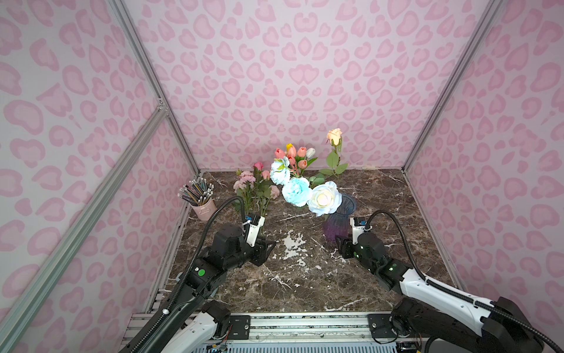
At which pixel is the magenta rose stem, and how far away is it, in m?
(257, 188), 1.108 m
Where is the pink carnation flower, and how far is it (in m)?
(246, 176), 1.067 m
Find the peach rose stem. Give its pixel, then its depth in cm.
(334, 136), 73.9 cm
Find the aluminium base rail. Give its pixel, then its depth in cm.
(234, 333), 74.0 cm
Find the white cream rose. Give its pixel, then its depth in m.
(324, 199), 0.553 m
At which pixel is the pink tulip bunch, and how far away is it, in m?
(300, 160), 0.831 m
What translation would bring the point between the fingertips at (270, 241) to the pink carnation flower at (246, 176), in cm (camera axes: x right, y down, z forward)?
-14.3, -23.4, 33.3
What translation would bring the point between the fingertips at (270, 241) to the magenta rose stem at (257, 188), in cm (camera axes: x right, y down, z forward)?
-9.6, -17.7, 37.4
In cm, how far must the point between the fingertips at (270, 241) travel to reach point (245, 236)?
9.1
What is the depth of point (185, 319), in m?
0.477
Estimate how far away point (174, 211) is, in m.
1.069
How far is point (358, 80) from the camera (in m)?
0.908
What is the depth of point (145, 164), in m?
0.867
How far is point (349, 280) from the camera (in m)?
0.855
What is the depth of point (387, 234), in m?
0.977
